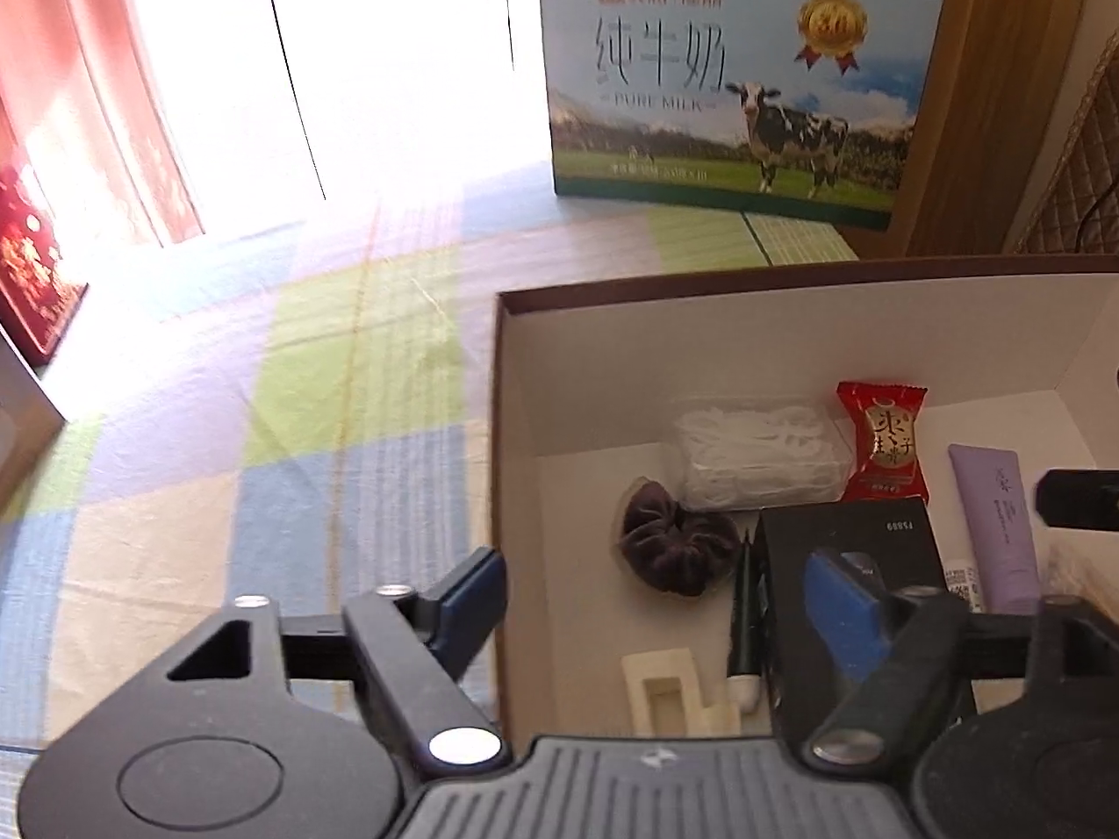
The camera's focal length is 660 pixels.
**From this photo, how wide is the dark scrunchie? (in cm)**
5.2 cm

**From where this photo was taken, how far away is the red candy packet? (in cm)**
32.6 cm

